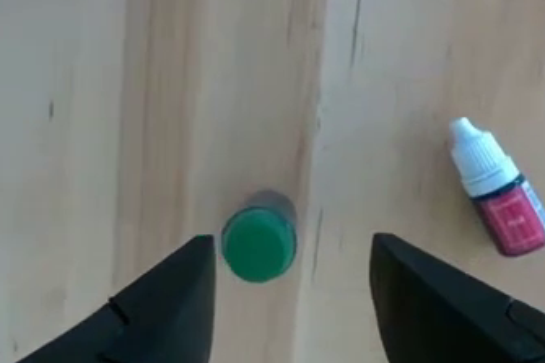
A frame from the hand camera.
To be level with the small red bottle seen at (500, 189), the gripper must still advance 5.8 centimetres.
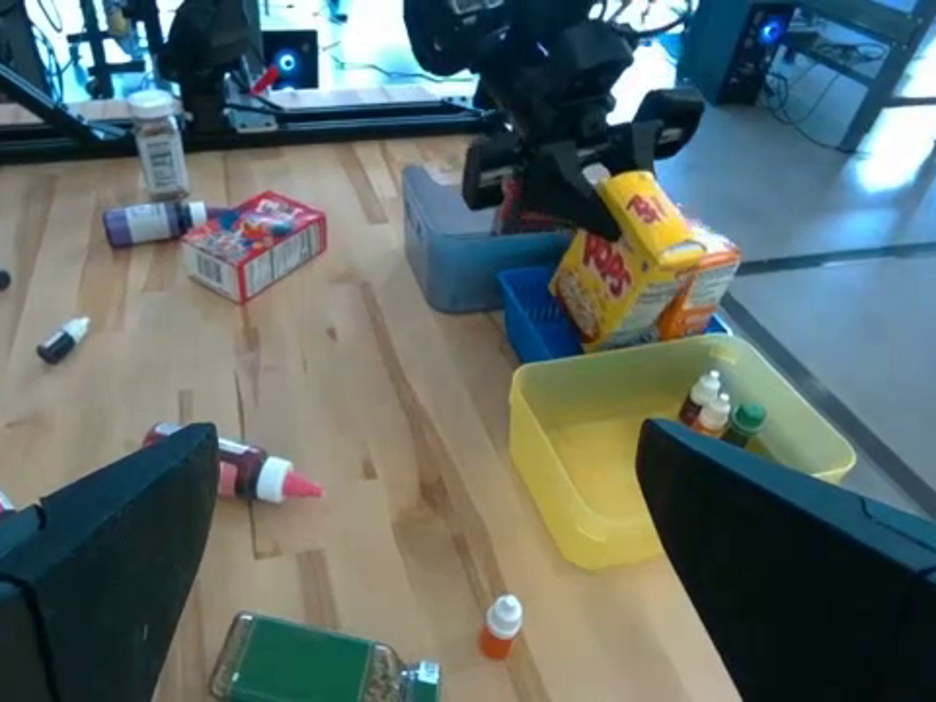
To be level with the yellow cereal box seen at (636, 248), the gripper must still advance 31.6 centimetres.
